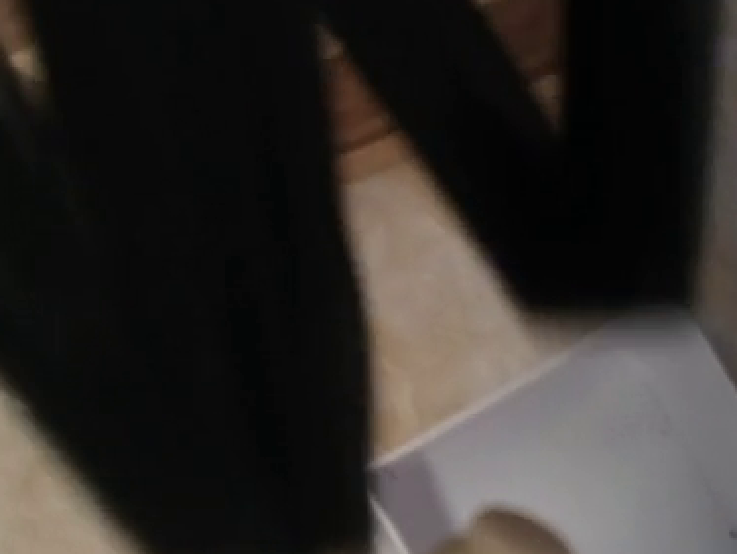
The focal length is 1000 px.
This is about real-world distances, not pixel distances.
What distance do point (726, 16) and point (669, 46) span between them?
0.233 meters

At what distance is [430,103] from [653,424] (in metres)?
0.179

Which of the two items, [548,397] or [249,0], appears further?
[548,397]

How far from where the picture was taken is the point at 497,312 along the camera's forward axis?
0.255 m

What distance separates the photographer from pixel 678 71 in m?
0.075

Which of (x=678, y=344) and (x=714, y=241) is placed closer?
(x=678, y=344)

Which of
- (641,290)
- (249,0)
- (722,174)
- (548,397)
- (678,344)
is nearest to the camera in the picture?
(249,0)

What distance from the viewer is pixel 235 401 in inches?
1.97

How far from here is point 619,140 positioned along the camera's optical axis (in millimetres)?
80

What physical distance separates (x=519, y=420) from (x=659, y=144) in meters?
0.174

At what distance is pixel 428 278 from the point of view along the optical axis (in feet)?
0.842

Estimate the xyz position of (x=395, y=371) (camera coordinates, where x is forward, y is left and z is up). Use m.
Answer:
(0.249, -0.007, -0.023)

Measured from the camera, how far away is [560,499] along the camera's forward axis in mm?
241

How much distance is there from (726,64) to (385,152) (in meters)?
0.108

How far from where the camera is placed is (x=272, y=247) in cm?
4.6

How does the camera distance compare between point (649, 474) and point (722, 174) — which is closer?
point (649, 474)

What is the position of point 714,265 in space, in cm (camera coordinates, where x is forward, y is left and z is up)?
(26.4, -9.3, 0.3)

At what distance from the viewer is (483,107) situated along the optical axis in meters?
0.089

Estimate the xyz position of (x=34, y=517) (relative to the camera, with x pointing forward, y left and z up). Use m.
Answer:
(0.233, 0.081, -0.059)

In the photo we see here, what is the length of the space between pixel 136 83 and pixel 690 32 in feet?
0.154

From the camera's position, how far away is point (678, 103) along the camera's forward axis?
0.077 meters

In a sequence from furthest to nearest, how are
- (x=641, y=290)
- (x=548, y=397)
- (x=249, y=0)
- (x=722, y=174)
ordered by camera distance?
(x=722, y=174) → (x=548, y=397) → (x=641, y=290) → (x=249, y=0)

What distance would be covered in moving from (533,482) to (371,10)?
173 millimetres
